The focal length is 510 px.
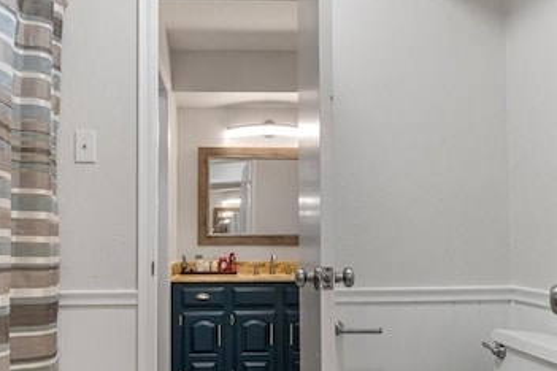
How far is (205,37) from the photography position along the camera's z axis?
11.7 ft

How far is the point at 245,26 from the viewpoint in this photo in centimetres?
339

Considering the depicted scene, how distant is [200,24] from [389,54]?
170 centimetres

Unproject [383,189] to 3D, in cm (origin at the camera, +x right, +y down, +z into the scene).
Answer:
(39, 2, 196)

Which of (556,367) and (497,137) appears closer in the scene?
(556,367)

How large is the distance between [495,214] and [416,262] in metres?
0.35

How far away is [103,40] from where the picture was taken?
6.25 feet

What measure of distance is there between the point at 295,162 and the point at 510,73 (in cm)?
219

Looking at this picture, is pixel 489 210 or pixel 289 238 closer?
pixel 489 210

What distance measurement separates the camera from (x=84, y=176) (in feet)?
6.06

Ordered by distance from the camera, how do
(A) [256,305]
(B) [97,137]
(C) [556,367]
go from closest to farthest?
1. (C) [556,367]
2. (B) [97,137]
3. (A) [256,305]

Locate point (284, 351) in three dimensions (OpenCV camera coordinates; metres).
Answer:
(0.04, 1.13, 3.37)

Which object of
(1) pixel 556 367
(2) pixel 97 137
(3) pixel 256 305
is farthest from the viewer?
(3) pixel 256 305

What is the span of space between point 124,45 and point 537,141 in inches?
59.6

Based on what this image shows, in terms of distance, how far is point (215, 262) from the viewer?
3785 mm

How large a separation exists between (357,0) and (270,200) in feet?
7.16

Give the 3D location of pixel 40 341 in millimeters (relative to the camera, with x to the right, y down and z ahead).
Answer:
(-772, 507, 1552)

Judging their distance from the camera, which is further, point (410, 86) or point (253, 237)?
point (253, 237)

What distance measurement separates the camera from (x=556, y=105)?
69.2 inches

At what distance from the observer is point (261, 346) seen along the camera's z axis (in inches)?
132

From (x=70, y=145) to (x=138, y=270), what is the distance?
530 mm

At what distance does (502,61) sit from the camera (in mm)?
2059

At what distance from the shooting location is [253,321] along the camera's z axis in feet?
11.0
